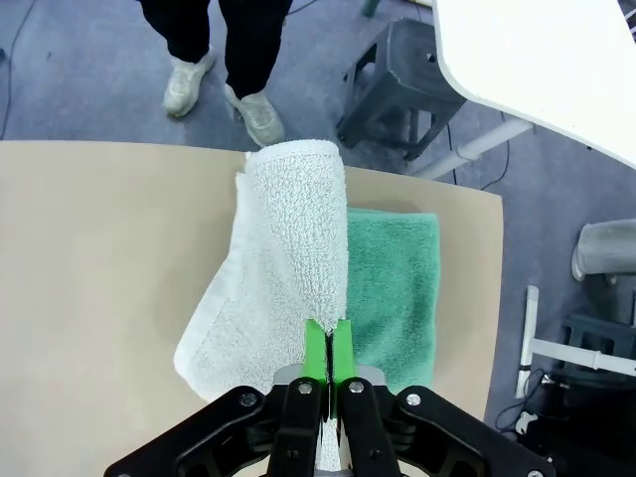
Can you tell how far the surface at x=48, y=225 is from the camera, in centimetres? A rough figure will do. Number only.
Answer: 28
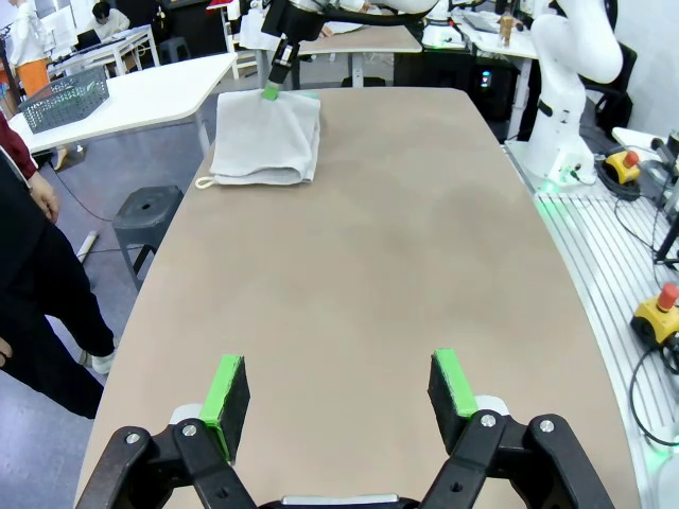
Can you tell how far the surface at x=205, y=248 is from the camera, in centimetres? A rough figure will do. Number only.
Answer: 54
